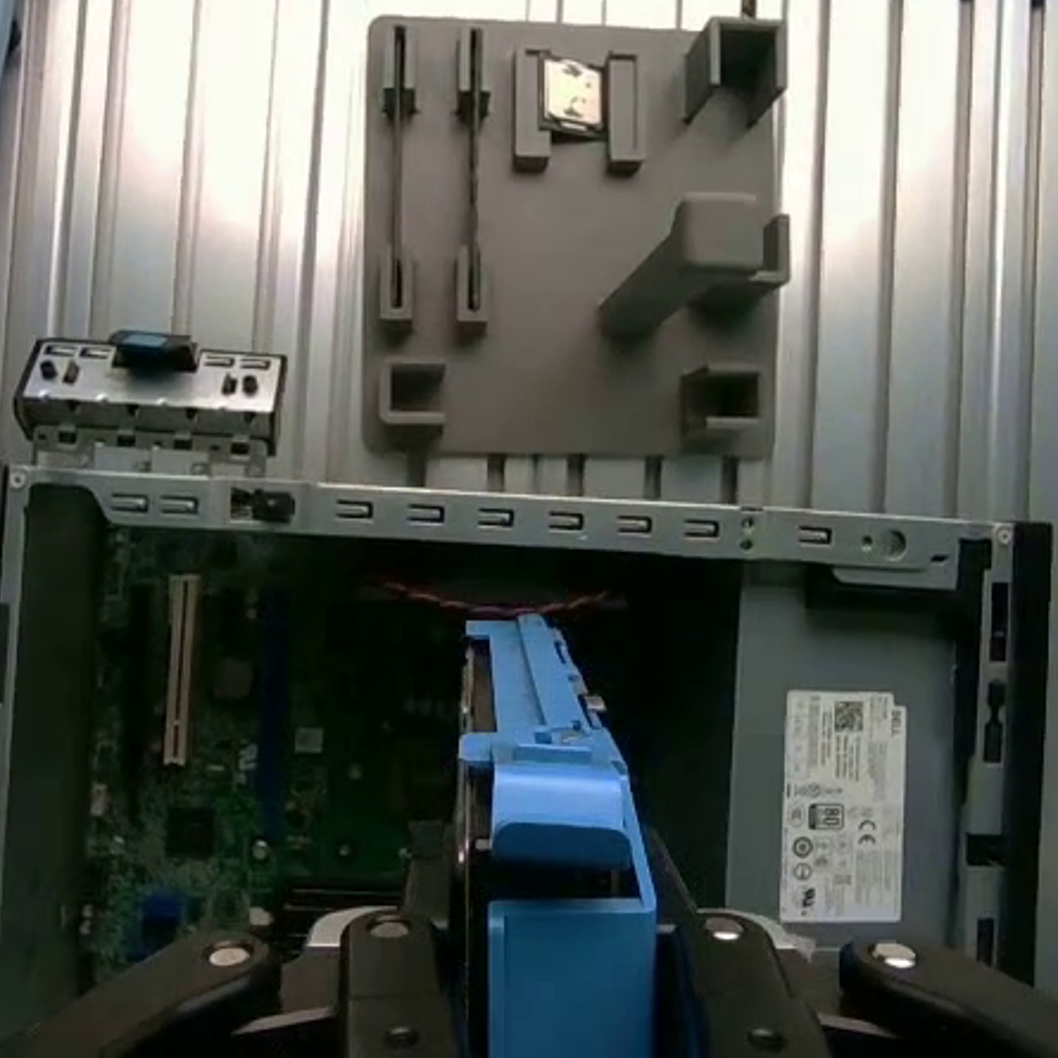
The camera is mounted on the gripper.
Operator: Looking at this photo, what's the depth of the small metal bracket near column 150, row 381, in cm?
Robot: Looks like 32.9 centimetres.
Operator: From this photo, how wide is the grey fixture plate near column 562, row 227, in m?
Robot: Maybe 0.202 metres.
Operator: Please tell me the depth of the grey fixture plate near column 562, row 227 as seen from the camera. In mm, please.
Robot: Roughly 464 millimetres.
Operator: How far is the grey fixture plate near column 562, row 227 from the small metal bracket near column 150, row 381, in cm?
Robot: Best guess: 22.7 centimetres.
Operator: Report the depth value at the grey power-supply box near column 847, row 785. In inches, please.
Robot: 12.4 inches from the camera.
